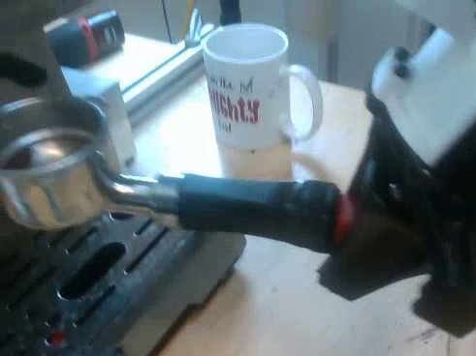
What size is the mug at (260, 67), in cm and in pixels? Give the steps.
Actual span ≈ 12.2 cm
Edges: (254, 23), (273, 146)
Apparent span = √((273 − 254)² + (146 − 23)²) = 124 px
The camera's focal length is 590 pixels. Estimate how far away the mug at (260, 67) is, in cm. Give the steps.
Depth = focal length × actual span ÷ apparent span = 590 × 12.2 ÷ 124 = 58.0 cm
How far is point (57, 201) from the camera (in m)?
0.27
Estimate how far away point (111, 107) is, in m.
0.53
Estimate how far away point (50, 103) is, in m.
0.32
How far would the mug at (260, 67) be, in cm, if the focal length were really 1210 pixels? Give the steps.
Depth = focal length × actual span ÷ apparent span = 1210 × 12.2 ÷ 124 = 119.0 cm
